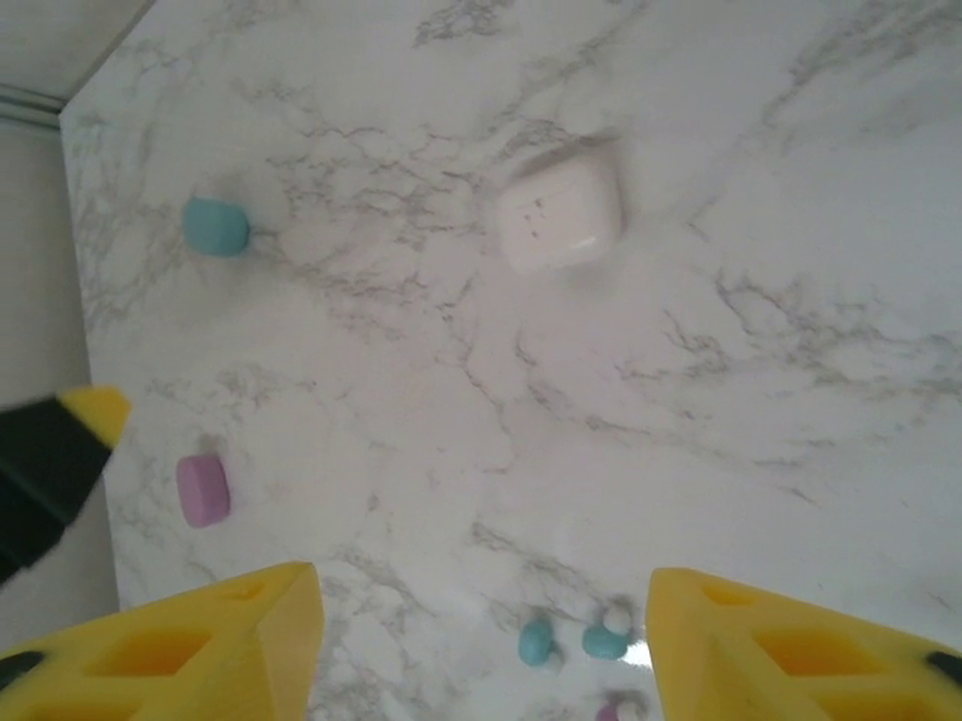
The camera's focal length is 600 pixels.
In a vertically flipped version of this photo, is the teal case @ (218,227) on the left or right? left
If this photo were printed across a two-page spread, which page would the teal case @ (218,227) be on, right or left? left
